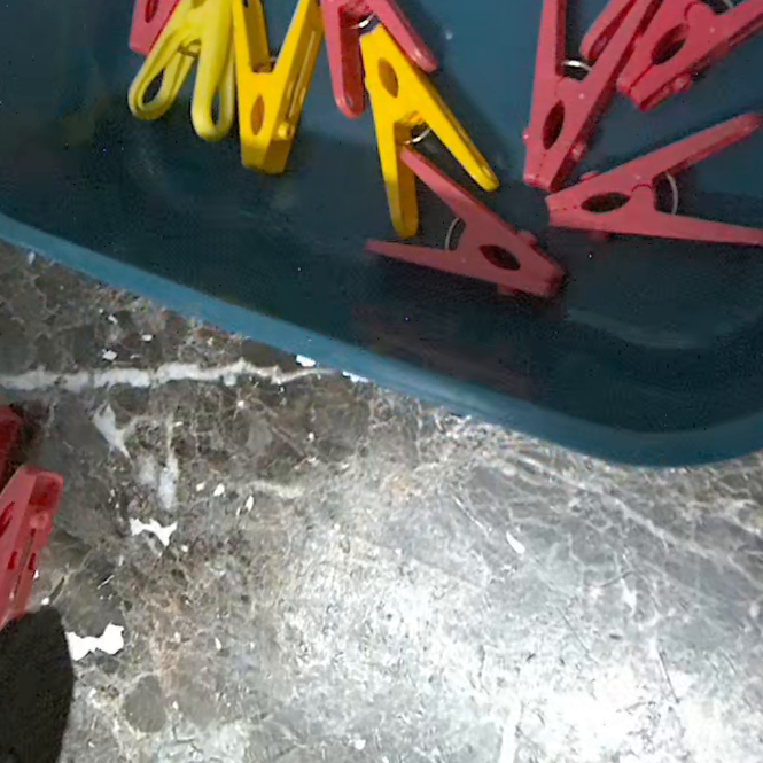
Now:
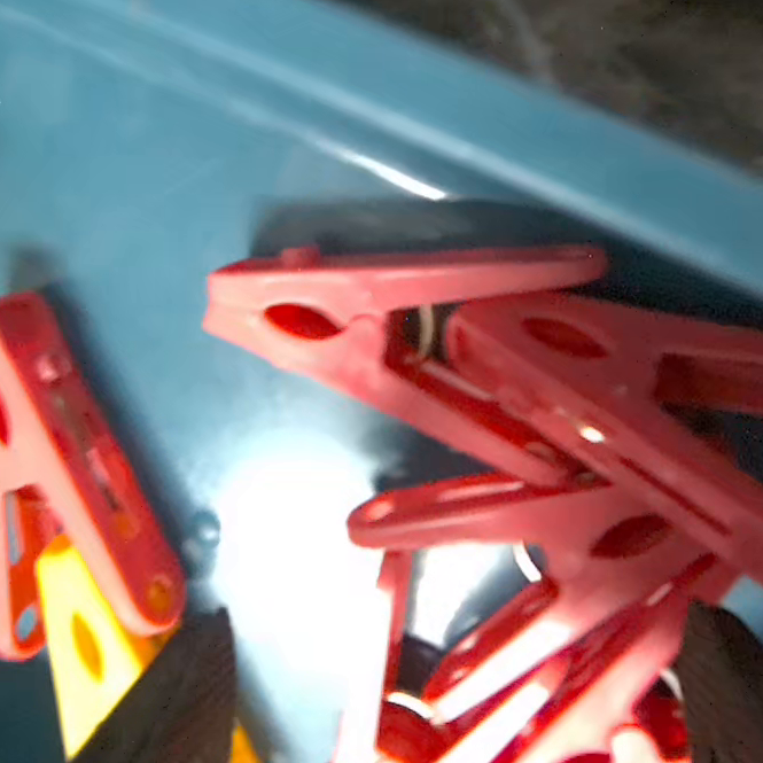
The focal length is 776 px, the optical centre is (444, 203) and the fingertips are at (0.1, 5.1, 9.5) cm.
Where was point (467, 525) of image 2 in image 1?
out of view
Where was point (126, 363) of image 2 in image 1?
out of view
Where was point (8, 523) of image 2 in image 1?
[339, 34]
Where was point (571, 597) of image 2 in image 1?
out of view
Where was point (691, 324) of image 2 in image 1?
out of view
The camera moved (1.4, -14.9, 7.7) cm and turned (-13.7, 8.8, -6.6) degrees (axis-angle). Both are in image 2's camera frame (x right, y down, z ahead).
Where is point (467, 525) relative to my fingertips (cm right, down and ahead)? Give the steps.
Match in image 1: out of view, so can't triangulate
Estimated depth ≈ 10.6 cm
Right of the camera ≈ 0.3 cm
Down from the camera ≈ 4.1 cm
Offset = (right, down, depth) - fingertips = (0.3, 4.1, 10.6) - (0.1, 5.1, 9.5) = (0.2, -1.0, 1.1) cm
Between the fingers? maybe
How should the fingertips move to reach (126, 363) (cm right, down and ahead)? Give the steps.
Match in image 1: out of view, so can't triangulate
Estimated depth ≈ 12.8 cm
Right of the camera = (x - centre x) × depth / focal length = (126 - 444) × 12.8 / 776 = -5.2 cm
Down from the camera = (y - centre y) × depth / focal length = (363 - 203) × 12.8 / 776 = 2.6 cm
Offset = (right, down, depth) - fingertips = (-5.2, 2.6, 12.8) - (0.1, 5.1, 9.5) = (-5.3, -2.5, 3.3) cm
Between the fingers? no
